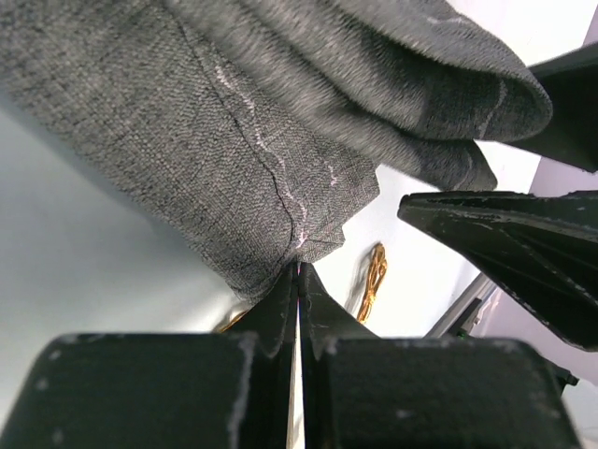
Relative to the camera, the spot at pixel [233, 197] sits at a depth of 11 centimetres.
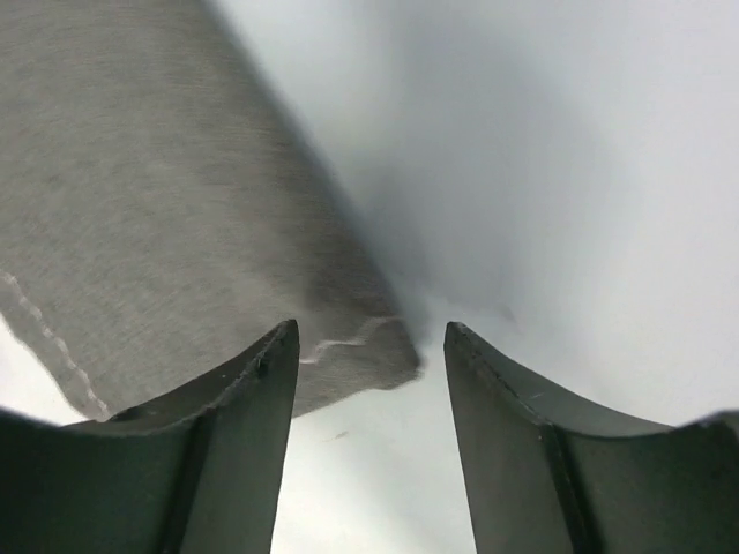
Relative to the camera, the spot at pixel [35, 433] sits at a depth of 4 centimetres.
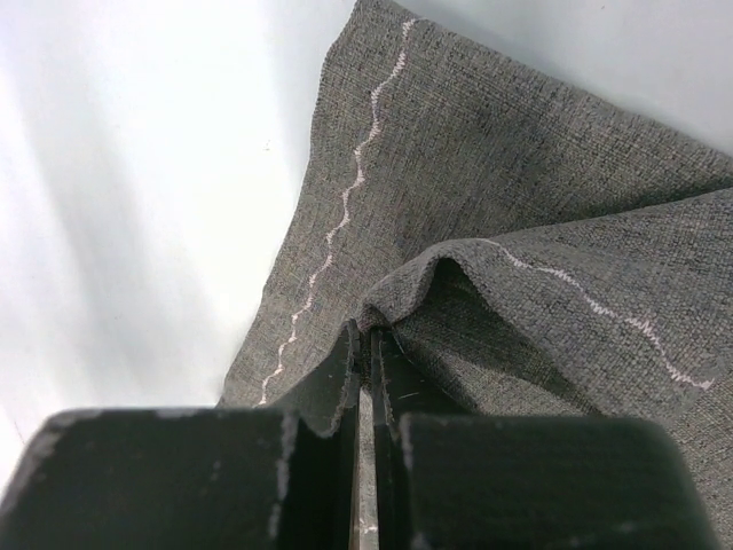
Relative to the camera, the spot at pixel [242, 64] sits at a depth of 20 centimetres.
